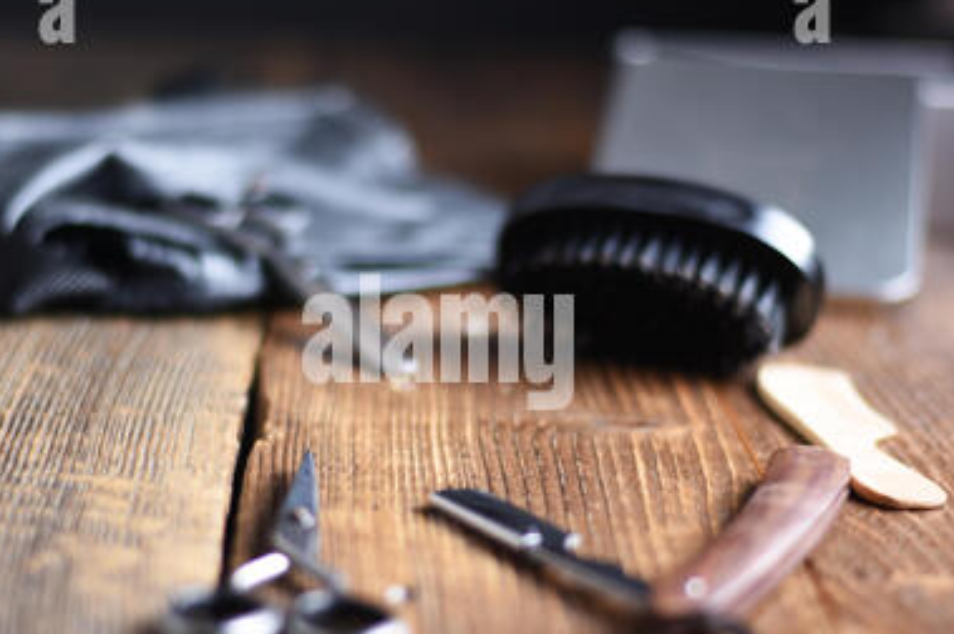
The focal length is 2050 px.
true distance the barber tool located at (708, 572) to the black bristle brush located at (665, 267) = 0.191 m
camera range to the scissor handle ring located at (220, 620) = 0.603 m
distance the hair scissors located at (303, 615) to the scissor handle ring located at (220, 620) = 0.025 m
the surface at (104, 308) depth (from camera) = 0.870 m
